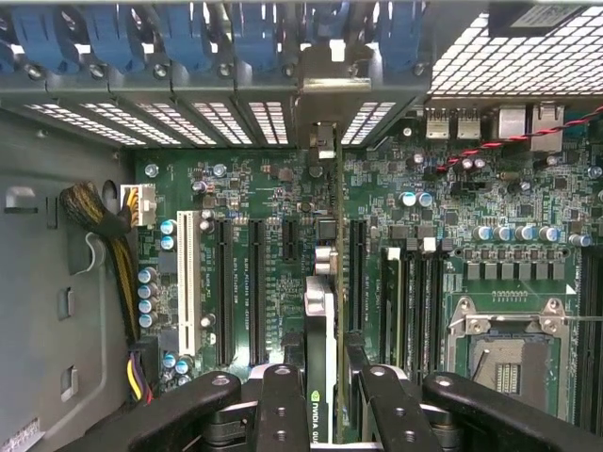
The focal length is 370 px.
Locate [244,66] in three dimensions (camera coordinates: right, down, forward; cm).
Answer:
(-1.8, -5.2, 11.7)

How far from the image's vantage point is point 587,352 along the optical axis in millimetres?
227

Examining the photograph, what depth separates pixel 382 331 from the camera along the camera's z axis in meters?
0.230

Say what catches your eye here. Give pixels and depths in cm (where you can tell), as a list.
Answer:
- gpu (321, 330)
- motherboard (245, 189): 22.7 cm

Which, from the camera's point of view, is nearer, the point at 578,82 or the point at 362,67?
the point at 362,67

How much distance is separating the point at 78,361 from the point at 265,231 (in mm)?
118

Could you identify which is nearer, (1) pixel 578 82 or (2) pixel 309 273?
(1) pixel 578 82

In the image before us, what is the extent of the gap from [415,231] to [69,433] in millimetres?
211

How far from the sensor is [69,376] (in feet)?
0.575

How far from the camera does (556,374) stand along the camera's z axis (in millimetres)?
232

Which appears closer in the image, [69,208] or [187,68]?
[187,68]

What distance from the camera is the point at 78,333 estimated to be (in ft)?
0.599

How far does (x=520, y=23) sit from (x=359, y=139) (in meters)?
0.111

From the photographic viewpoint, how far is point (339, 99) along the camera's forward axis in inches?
5.02

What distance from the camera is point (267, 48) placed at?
0.108 meters

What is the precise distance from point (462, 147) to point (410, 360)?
13.5 cm

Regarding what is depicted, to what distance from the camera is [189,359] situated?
0.758ft

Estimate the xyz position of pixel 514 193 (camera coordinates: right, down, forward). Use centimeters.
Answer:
(13.1, -2.3, 22.6)
